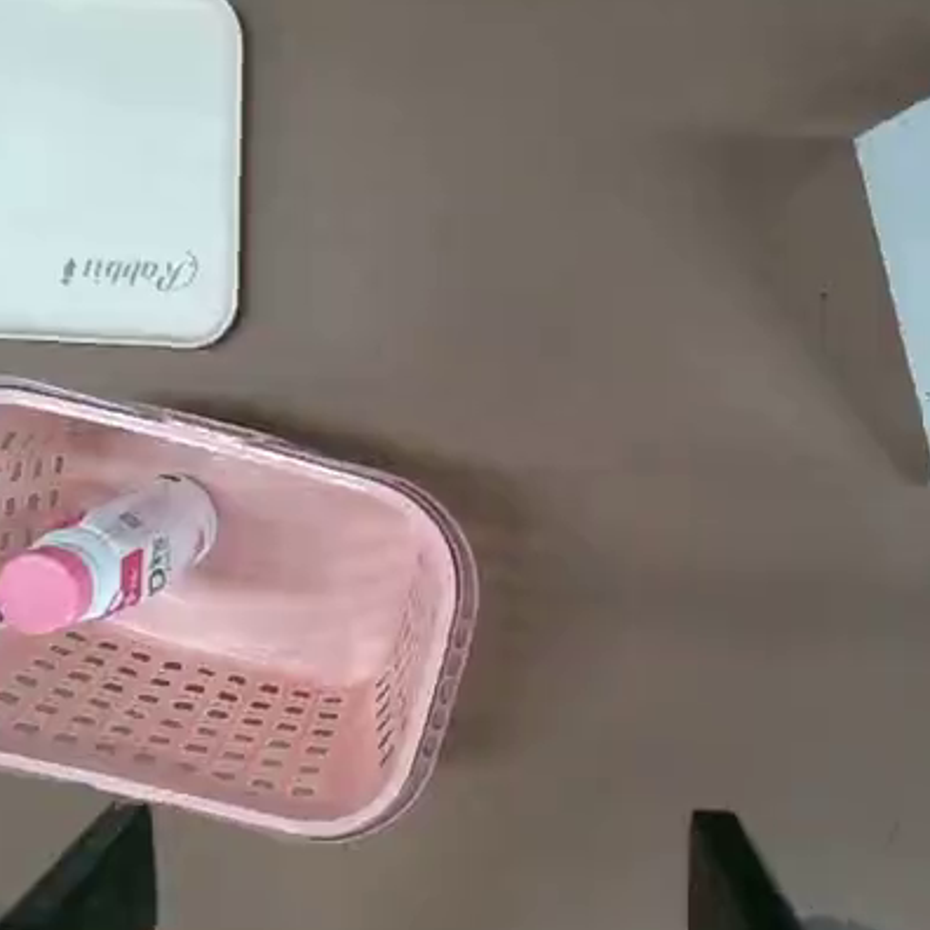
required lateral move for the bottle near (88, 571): Left.
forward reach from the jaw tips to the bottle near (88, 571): 10.5 in.
